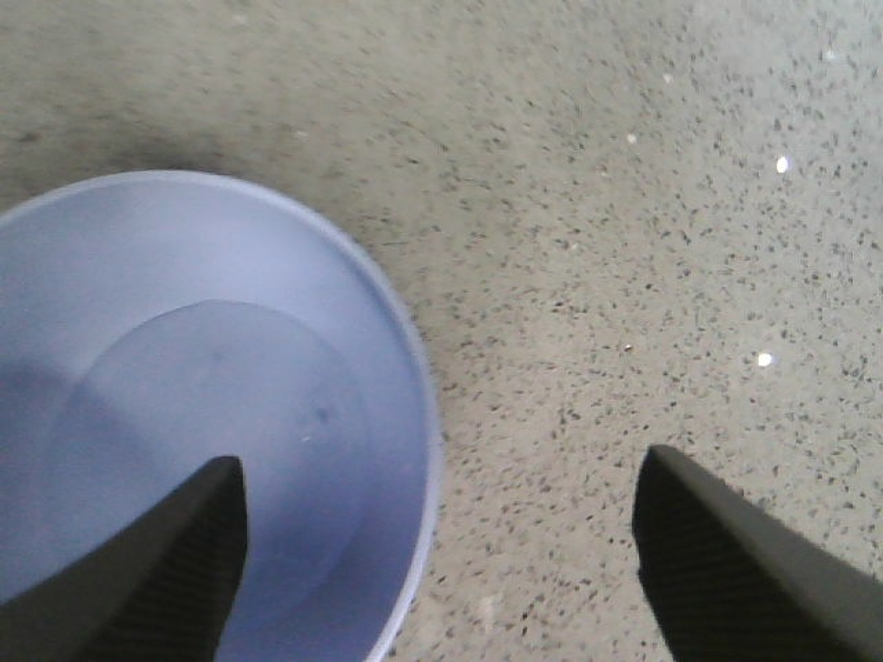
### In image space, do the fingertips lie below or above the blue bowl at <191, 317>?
below

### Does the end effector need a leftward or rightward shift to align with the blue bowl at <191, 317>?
left

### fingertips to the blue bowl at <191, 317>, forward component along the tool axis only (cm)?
11.6 cm

